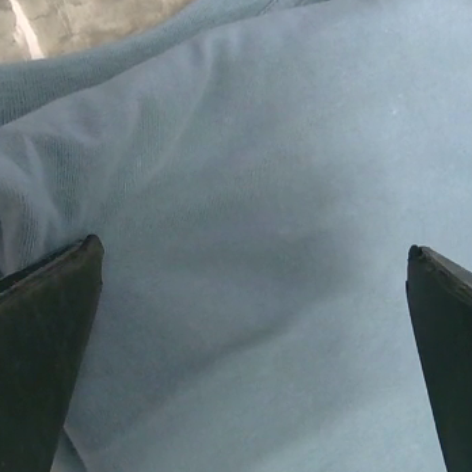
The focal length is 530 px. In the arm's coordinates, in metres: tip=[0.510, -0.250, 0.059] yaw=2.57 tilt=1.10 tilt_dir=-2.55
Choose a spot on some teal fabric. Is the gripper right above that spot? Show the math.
Teal fabric: at (339, 110)
Going straight down, the gripper lands at: (206, 251)
Error right in the image ≈ 0.051 m
Error up in the image ≈ 0.052 m
Image right, in the arm's axes = (cos(yaw), sin(yaw)) = (cos(2.57), sin(2.57)) = (-0.841, 0.541)
Image up, in the arm's axes = (-sin(yaw), cos(yaw)) = (-0.541, -0.841)
Move = error right * image right + error up * image up = 0.051 * (-0.841, 0.541) + 0.052 * (-0.541, -0.841) = (-0.071, -0.016) m
Target = tip + move = (0.510, -0.250) + (-0.071, -0.016) = (0.439, -0.266) m
Distance to move = sqrt((-0.071)^2 + (-0.016)^2) = 0.073 m
Lined up (within 0.02 m)? 0.073 >= 0.02, so no
